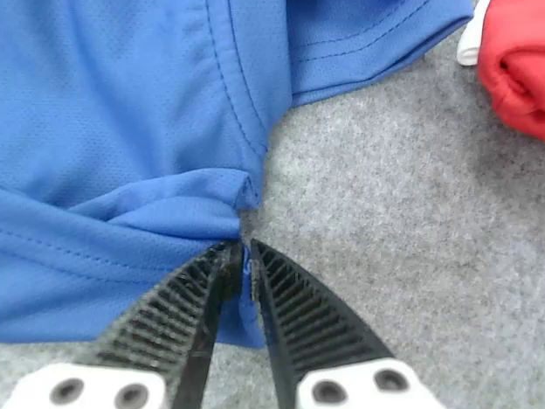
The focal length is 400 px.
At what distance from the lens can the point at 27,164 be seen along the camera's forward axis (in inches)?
4.58

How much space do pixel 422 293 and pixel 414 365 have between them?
2.5 centimetres

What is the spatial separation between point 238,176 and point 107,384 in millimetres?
68

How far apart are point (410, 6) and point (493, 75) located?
0.04 meters

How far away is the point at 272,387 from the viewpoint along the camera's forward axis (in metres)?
0.13

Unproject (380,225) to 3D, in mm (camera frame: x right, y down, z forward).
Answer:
(39, 8, 143)

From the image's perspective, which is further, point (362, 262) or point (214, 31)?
point (362, 262)

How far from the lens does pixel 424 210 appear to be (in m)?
0.14

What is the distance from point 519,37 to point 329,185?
0.227 feet

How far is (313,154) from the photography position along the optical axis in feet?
0.46

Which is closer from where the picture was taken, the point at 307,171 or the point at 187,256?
the point at 187,256

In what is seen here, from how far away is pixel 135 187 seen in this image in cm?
11.9

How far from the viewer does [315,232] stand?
0.14m

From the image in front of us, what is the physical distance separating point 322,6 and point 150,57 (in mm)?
60

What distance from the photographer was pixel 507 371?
0.15 meters

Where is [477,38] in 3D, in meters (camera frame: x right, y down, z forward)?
(0.068, -0.055, 0.132)

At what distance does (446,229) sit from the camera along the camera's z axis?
0.15 meters

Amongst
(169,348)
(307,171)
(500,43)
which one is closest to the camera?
(169,348)

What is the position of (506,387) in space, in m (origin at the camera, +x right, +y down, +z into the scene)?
(0.085, 0.066, 0.146)

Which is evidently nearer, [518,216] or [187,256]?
[187,256]

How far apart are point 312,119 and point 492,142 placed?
0.07 m

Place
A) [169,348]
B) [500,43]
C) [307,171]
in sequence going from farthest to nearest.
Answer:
[307,171]
[500,43]
[169,348]

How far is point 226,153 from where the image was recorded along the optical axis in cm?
12.2
